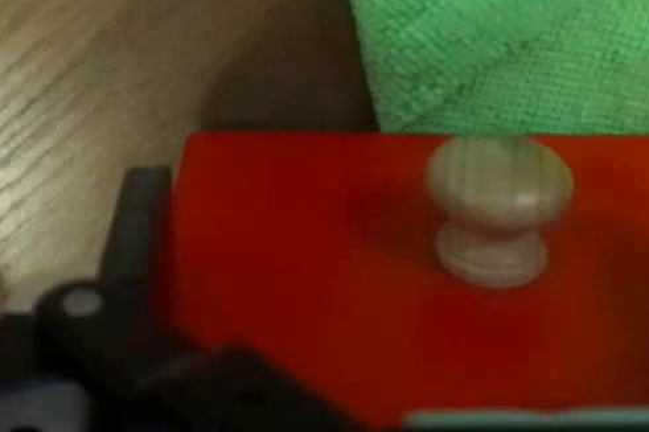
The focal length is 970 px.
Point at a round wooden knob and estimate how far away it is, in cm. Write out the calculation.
Position in the image: (497, 198)
Edges: (499, 136), (499, 288)
Size in pixels = 288 - 136 = 152 px
True size ≈ 2.6 cm
Distance from the camera = focal length · true size / size in pixels = 970 · 2.6 / 152 = 16.6 cm
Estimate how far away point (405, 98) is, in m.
0.20
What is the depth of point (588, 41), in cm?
19.7
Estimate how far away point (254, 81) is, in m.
0.21
